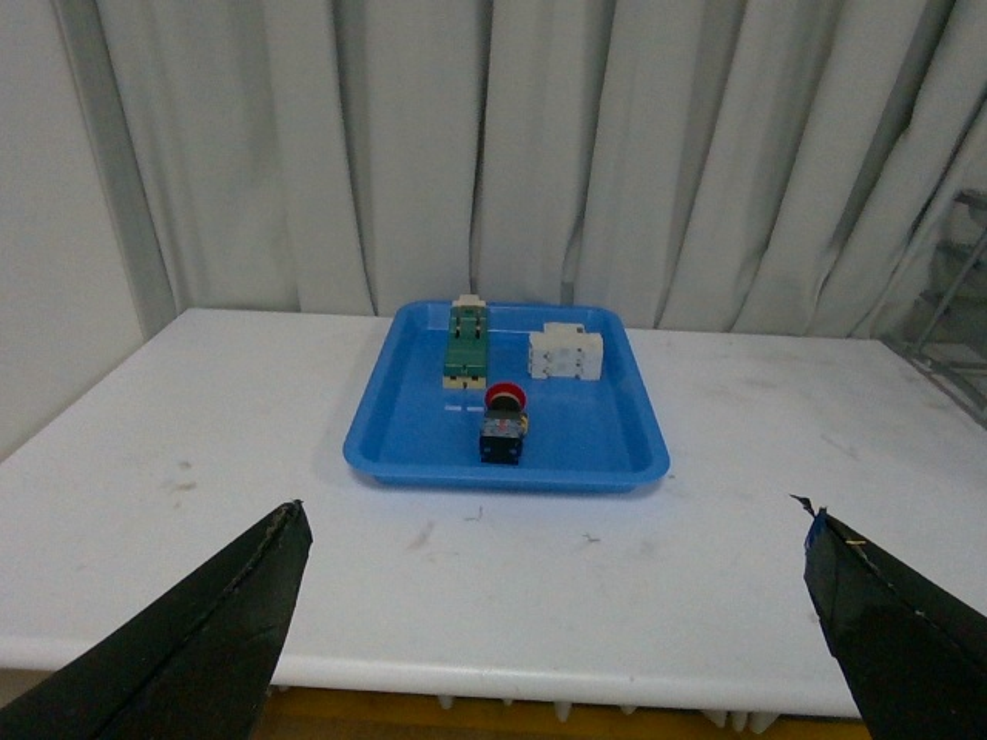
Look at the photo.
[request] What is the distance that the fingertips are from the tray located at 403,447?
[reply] 444 millimeters.
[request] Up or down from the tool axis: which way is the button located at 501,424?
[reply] Down.
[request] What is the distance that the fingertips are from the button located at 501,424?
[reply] 411 millimeters.
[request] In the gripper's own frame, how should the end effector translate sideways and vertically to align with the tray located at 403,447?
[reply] Left 87 millimeters, then down 250 millimeters.
